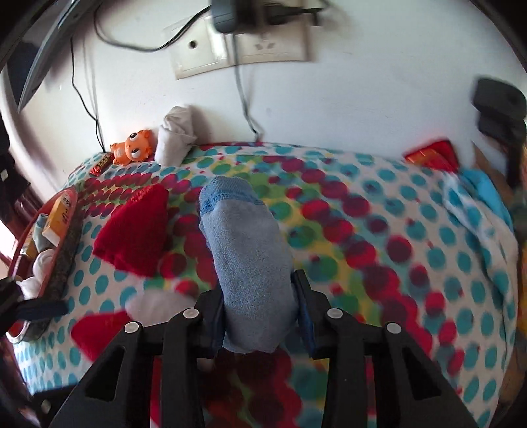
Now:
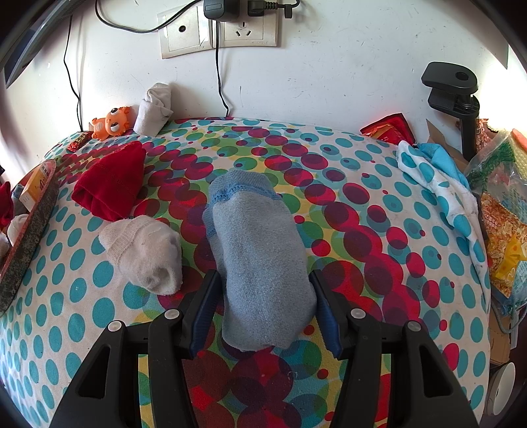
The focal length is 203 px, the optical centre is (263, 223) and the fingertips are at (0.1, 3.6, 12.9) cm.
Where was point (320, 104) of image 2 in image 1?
[359, 126]
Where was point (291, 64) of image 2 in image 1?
[323, 81]
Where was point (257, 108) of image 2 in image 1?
[289, 132]
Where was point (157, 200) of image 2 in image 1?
[184, 255]
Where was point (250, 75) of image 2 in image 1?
[278, 95]
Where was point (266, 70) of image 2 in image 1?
[297, 89]
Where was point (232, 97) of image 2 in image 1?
[260, 121]
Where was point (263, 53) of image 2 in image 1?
[290, 68]
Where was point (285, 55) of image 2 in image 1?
[316, 70]
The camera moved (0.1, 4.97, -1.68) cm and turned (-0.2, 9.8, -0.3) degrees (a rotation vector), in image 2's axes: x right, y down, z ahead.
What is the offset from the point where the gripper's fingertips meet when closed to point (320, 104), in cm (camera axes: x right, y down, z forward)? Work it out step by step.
In image 1: (359, 126)
Lens distortion: too large to triangulate
Depth ≈ 24.2 cm
Right of the camera ≈ 8.2 cm
Down from the camera ≈ -16.9 cm
From the fingertips = (right, down, depth) − fingertips = (8.2, -16.9, 24.2) − (0.1, 3.6, 12.9) = (8.1, -20.5, 11.3) cm
Between the fingers? no
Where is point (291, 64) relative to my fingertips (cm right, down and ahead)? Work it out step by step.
In image 1: (323, 81)
Lens distortion: too large to triangulate
Depth ≈ 20.4 cm
Right of the camera ≈ 3.7 cm
Down from the camera ≈ -20.9 cm
From the fingertips = (right, down, depth) − fingertips = (3.7, -20.9, 20.4) − (0.1, 3.6, 12.9) = (3.6, -24.5, 7.5) cm
Between the fingers? no
